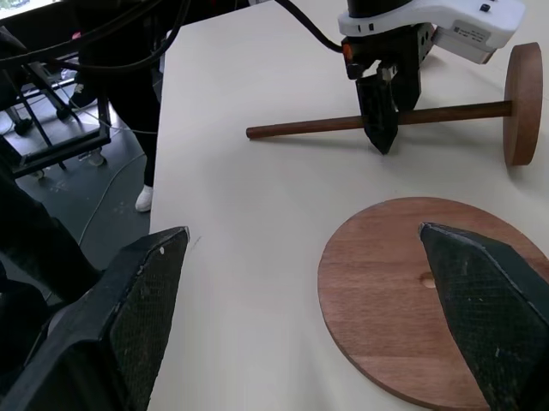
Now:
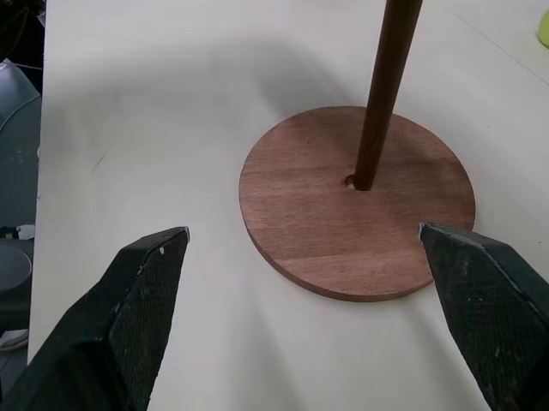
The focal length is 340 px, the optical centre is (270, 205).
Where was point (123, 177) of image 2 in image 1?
[215, 259]
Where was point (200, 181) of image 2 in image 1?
[281, 266]
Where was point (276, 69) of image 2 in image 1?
[353, 156]
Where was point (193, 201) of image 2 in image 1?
[275, 286]
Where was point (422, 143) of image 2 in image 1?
[505, 239]
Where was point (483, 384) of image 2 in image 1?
on the gripper
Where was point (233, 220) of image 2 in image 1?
[311, 308]
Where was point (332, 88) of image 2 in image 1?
[408, 175]
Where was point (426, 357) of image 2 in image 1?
out of view
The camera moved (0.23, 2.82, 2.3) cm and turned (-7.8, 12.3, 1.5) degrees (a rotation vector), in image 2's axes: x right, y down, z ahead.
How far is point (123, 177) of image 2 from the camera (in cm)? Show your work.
In image 1: (215, 259)
Lens distortion: small
Without the rotation = (215, 259) rotated by (7.8, -12.3, -1.5) degrees = (138, 216)
Shift in y = 216 − 177 = 39 px
Pixels from centre = 216 − 205 = 11 px
Depth = (focal length × move down − pixels from centre × move ahead) / shift = (340 × 2.82 − 11 × 2.3) / 39 = (958.8 − 25.3) / 39 = 933.5 / 39 = 23.9 cm
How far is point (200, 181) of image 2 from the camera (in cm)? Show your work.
In image 1: (281, 266)
Lens distortion: small
Without the rotation = (281, 266) rotated by (7.8, -12.3, -1.5) degrees = (209, 220)
Shift in y = 220 − 181 = 39 px
Pixels from centre = 220 − 205 = 15 px
Depth = (focal length × move down − pixels from centre × move ahead) / shift = (340 × 2.82 − 15 × 2.3) / 39 = (958.8 − 34.5) / 39 = 924.3 / 39 = 23.7 cm
